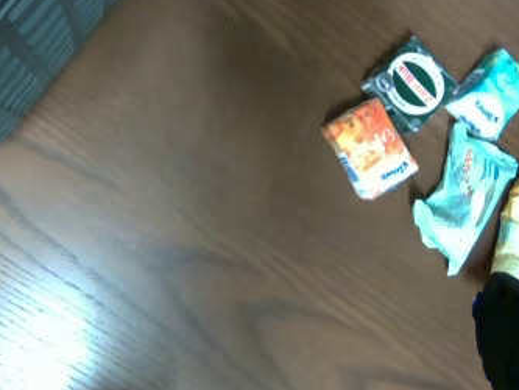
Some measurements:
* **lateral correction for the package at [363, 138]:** Right by 11.7 cm
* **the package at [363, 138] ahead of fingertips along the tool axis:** 31.1 cm
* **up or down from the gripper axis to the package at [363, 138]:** Down
